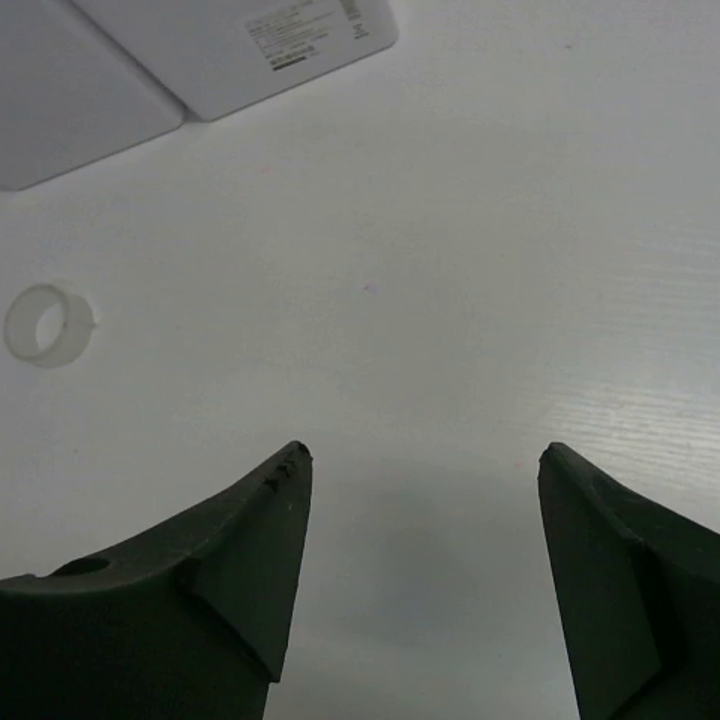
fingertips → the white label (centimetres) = 29.4
